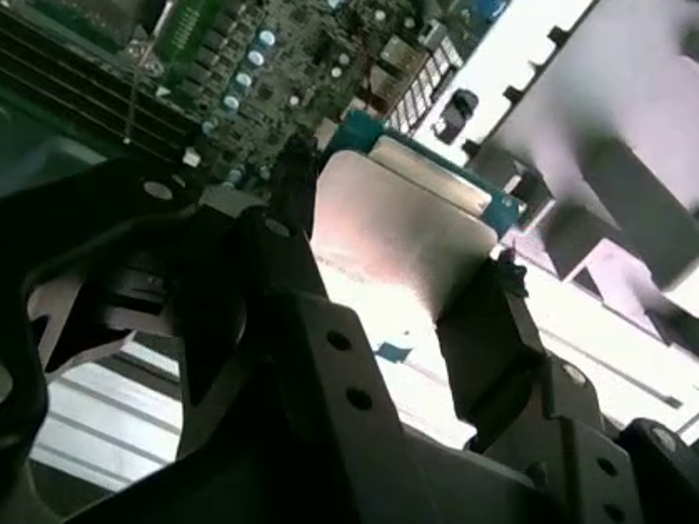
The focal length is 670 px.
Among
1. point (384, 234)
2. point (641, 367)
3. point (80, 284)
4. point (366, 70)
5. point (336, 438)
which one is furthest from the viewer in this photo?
point (641, 367)

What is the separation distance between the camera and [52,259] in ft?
0.271

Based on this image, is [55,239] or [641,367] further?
[641,367]

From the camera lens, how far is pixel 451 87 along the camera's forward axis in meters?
0.221

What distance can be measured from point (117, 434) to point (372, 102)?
1.160 ft

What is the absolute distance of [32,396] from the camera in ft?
0.212

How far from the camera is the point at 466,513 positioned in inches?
3.08

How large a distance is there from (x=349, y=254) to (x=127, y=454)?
468mm

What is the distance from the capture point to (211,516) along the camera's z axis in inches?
2.60

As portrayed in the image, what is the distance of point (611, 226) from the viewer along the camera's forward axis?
0.426m

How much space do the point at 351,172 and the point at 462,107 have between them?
0.332ft

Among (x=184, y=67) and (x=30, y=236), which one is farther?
(x=184, y=67)

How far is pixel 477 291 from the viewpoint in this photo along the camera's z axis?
0.146 metres

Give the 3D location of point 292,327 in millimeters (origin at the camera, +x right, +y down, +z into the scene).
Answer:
(-7, 8, 85)

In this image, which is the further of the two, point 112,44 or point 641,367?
point 641,367

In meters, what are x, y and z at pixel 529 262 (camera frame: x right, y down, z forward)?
(0.123, 0.001, 0.452)

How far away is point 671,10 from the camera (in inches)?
14.27

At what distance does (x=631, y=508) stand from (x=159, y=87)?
1.122ft

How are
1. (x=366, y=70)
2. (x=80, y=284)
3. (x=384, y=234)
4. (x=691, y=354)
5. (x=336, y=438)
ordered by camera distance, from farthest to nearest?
(x=691, y=354) > (x=366, y=70) > (x=384, y=234) > (x=80, y=284) > (x=336, y=438)

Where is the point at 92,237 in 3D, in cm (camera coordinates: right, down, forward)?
(-3.5, -0.3, 9.0)

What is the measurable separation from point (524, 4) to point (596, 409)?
14.2cm

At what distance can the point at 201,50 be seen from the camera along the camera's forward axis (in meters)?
0.353

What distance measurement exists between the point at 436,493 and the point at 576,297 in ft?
1.358
